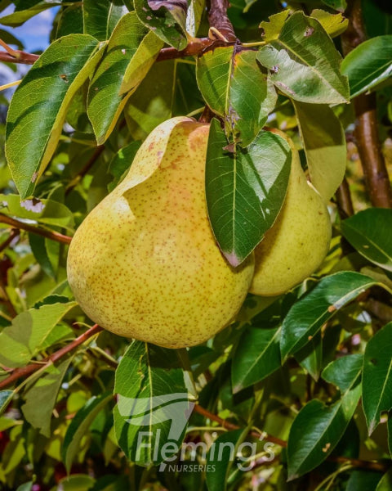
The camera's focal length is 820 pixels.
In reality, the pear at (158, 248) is 82 millimeters wide.
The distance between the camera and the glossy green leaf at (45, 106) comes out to 364 millimeters.
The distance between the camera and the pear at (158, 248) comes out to 357 millimeters.
